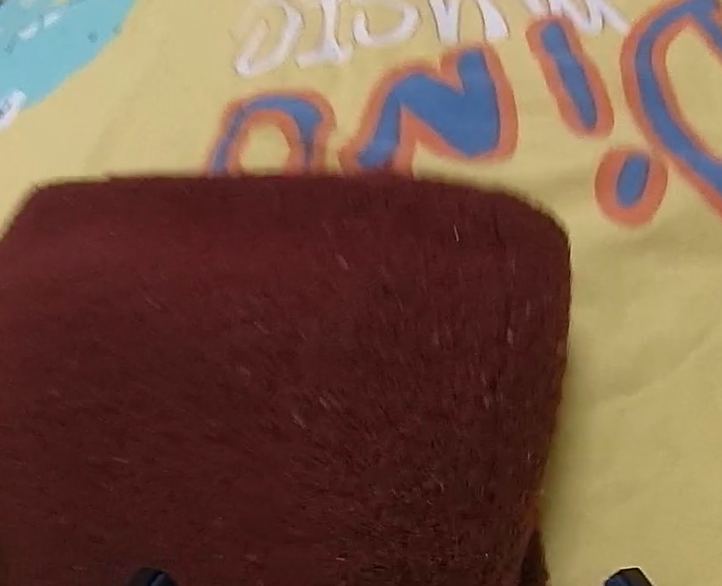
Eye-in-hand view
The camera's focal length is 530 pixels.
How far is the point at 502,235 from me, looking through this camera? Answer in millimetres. about 148 millimetres
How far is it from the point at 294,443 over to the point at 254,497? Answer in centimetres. about 1.7 centimetres
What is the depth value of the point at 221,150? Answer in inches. about 11.6 inches
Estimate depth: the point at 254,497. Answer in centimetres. about 12.5 centimetres
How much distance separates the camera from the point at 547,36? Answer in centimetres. about 29.7 centimetres
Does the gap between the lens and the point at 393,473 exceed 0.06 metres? yep
